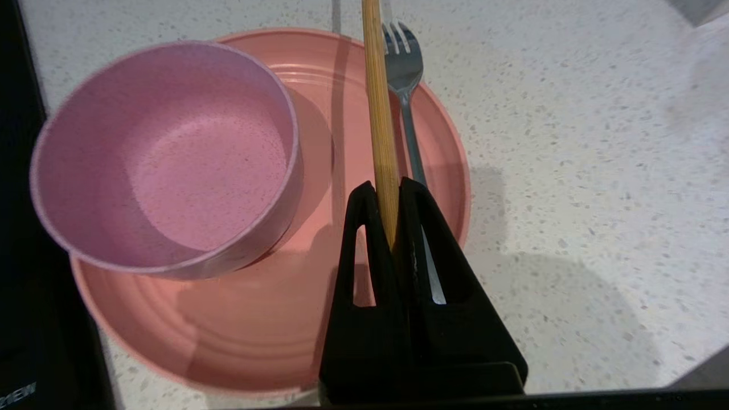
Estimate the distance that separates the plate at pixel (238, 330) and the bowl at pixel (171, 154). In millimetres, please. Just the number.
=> 108
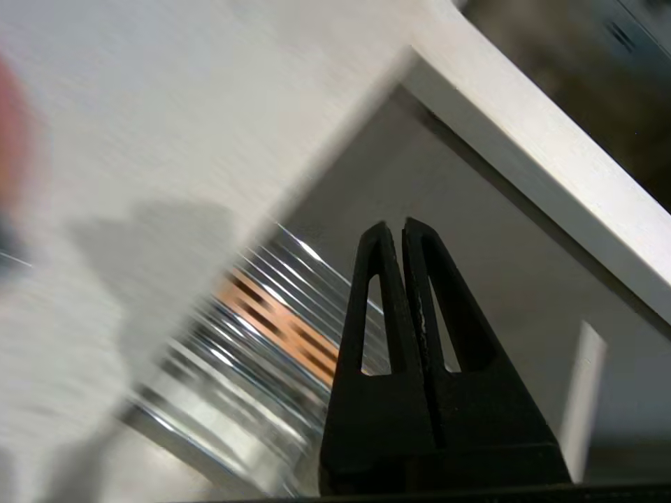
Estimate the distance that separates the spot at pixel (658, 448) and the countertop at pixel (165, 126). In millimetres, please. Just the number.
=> 775
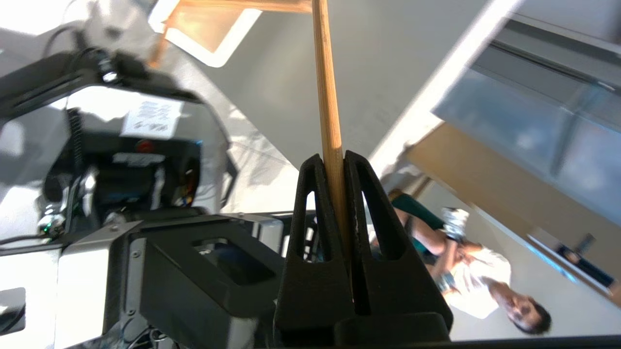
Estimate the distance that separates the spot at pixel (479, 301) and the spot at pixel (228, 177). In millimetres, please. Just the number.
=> 1823
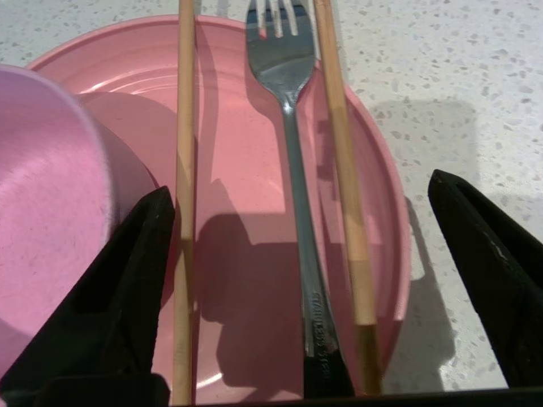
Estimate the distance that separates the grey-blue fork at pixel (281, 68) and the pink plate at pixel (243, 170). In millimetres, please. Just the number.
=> 46
